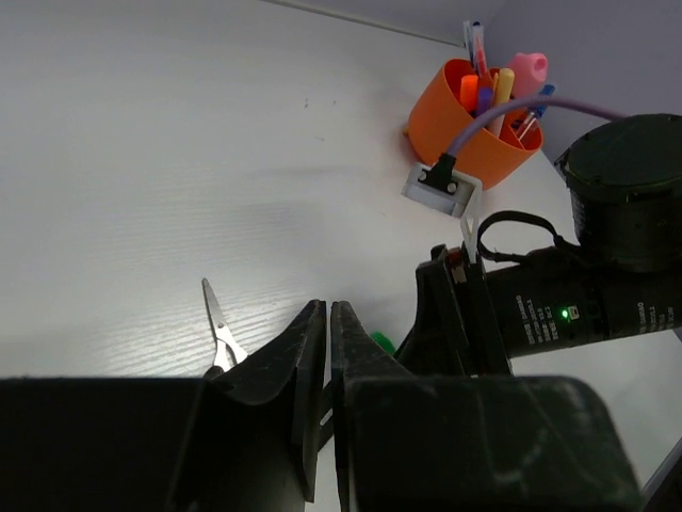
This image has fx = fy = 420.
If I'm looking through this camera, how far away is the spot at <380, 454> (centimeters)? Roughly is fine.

About 3 centimeters

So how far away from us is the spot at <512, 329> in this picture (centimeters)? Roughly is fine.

About 23 centimeters

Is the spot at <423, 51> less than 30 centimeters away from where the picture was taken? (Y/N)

N

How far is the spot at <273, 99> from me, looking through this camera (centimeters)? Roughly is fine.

About 45 centimeters

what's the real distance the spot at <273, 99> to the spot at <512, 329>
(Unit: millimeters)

About 349 millimeters

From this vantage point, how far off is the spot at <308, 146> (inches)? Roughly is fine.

About 17 inches

